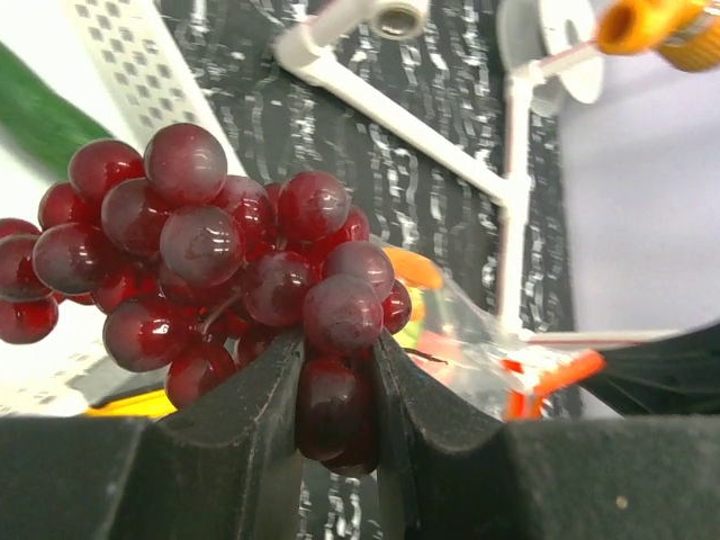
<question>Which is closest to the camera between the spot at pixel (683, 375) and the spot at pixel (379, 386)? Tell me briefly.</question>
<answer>It's the spot at pixel (379, 386).</answer>
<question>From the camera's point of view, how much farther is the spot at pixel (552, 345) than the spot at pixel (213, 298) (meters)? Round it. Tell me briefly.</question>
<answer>Something like 0.42 metres.</answer>
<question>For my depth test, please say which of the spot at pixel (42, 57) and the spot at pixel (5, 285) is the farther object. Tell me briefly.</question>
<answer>The spot at pixel (42, 57).</answer>
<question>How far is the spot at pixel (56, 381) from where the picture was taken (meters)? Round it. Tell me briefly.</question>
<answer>Its depth is about 0.24 metres.</answer>
